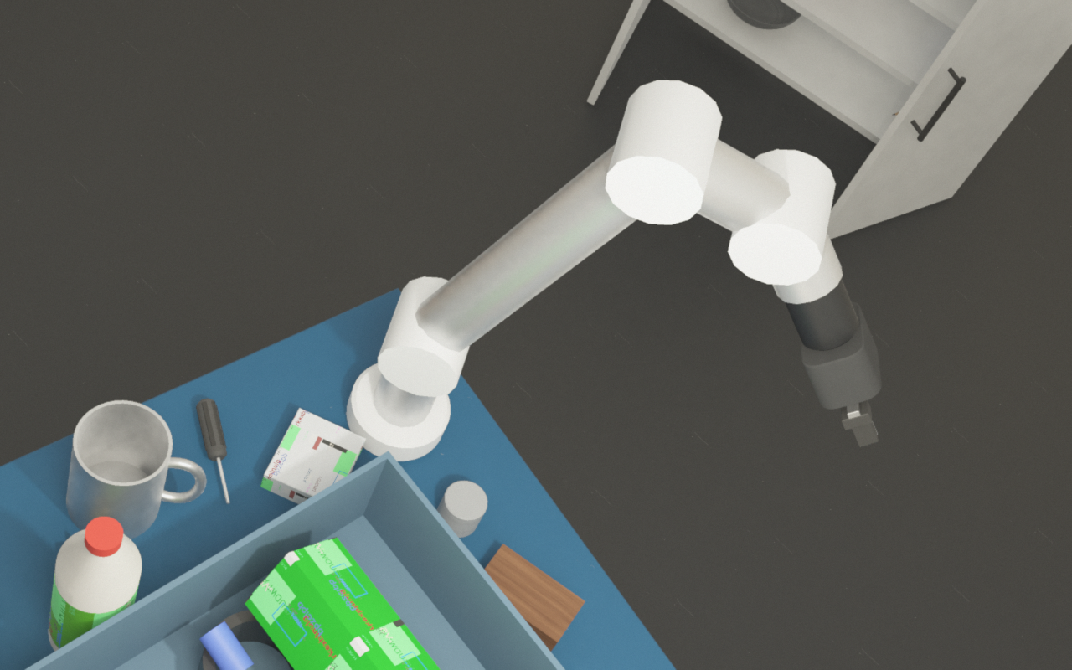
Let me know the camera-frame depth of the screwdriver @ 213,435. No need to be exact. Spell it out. one hundred sixty-nine centimetres
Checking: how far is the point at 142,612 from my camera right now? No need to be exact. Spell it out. one hundred forty-eight centimetres
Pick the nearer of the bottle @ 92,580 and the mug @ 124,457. the bottle
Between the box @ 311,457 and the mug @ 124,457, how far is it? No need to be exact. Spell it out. eighteen centimetres
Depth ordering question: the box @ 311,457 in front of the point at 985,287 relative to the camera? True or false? true
